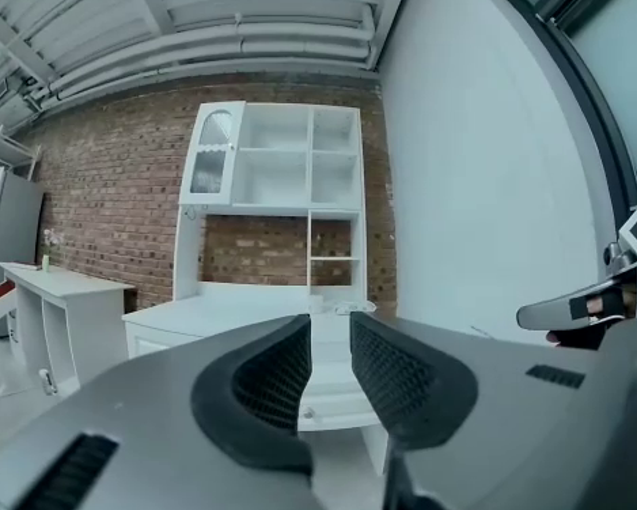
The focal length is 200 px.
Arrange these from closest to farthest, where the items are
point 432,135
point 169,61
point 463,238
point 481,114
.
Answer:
point 481,114 < point 463,238 < point 432,135 < point 169,61

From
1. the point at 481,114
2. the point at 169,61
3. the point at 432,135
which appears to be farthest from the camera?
the point at 169,61

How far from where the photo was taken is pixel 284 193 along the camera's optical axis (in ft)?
4.028

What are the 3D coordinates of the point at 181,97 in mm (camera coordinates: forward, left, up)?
(1203, 1167, 1250)

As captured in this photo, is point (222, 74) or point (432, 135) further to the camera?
point (222, 74)

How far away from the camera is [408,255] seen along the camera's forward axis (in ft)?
3.965

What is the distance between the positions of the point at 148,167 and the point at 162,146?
0.642ft

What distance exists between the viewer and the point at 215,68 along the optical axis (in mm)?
1195

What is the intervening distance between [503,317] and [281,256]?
114.9cm

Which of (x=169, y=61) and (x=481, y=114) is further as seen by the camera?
(x=169, y=61)

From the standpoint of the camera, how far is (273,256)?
1.292 m

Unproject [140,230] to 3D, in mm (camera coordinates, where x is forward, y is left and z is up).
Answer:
(1200, 1268, 125)

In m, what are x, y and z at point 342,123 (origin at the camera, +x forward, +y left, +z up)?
(1.152, -0.158, 0.853)

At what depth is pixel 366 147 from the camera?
1.353 meters

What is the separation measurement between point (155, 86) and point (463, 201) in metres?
2.484

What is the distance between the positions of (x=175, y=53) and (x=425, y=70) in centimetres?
180.4

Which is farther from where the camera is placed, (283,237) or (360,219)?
(283,237)

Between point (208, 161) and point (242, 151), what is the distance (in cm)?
19.3

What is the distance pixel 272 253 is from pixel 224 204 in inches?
17.55

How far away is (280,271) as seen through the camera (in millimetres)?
1295

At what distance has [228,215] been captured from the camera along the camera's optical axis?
1263 mm

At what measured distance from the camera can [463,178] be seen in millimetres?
694

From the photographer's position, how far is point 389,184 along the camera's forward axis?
1369 mm
